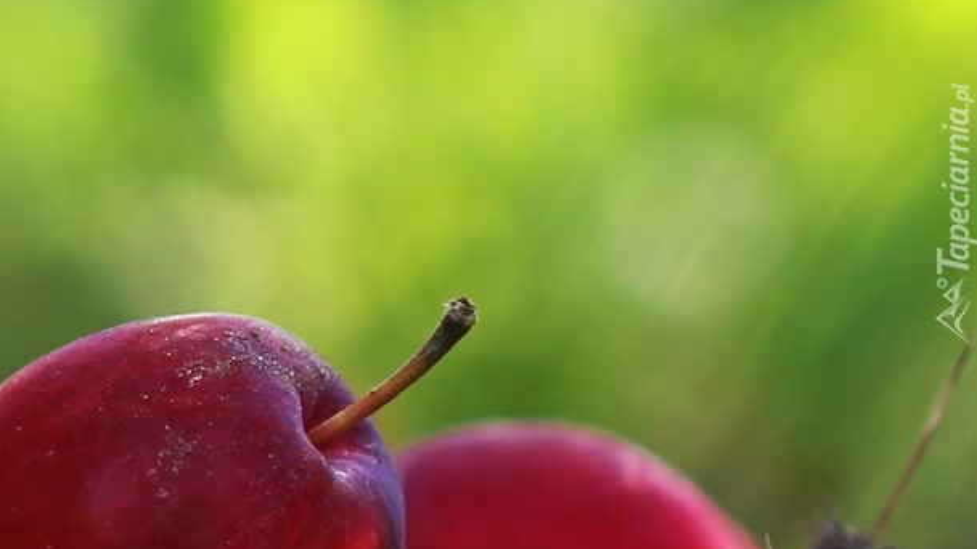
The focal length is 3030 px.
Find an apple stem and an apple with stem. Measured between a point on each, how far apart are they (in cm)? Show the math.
Apple stem: at (400, 374), depth ≈ 33.2 cm
Apple with stem: at (159, 511), depth ≈ 31.4 cm
Offset in the image plane ≈ 2.8 cm
Depth offset = 33.2 - 31.4 = 1.8 cm
Total distance = sqrt(offset in the image plane^2 + depth offset^2) = sqrt(2.8^2 + 1.8^2) = 3.3 cm
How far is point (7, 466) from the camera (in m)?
0.320
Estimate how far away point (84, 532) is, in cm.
31.4
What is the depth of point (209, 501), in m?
0.315
